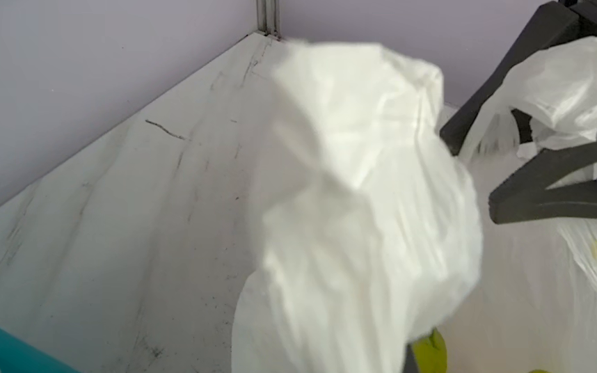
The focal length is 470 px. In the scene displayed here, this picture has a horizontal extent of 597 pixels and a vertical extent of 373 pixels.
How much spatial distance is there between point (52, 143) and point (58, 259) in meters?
0.163

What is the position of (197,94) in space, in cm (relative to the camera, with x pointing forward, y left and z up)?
(74.4, 14.9, 13.5)

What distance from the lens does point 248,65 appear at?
795 millimetres

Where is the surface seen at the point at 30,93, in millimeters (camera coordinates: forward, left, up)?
(597, 303, 107)

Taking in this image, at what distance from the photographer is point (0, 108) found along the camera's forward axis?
57.7cm

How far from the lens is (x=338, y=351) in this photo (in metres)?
0.070

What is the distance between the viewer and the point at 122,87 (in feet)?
2.296

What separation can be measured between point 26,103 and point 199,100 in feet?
0.702

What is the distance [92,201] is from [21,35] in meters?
0.189

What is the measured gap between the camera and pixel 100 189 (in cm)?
62.0

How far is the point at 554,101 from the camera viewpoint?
14.0cm

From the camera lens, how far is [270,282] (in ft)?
0.246

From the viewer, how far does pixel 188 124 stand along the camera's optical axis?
699 millimetres

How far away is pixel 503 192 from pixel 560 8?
92 millimetres

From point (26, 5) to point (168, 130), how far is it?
21.5 cm

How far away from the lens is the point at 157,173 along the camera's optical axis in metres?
0.638

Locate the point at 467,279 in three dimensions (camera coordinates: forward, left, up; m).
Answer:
(0.079, -0.028, -0.014)
